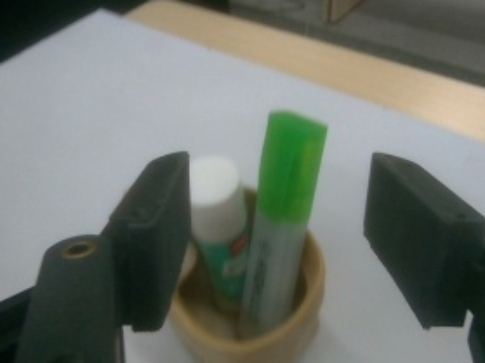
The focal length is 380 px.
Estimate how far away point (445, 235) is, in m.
0.066
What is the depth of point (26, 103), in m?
0.379
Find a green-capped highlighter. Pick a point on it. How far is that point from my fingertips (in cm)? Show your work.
Where the fingertips would meet: at (274, 176), depth ≈ 11.2 cm
Green-capped highlighter: at (294, 132), depth ≈ 13.8 cm
Forward = object depth - fingertip depth = 13.8 - 11.2 = 2.6 cm
Right of the fingertips ≈ 1.0 cm
Down from the fingertips ≈ -1.4 cm
Total distance = sqrt(forward^2 + right^2 + down^2) = sqrt(2.6^2 + 1.0^2 + (-1.4)^2) = 3.1 cm
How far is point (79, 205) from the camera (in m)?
0.282
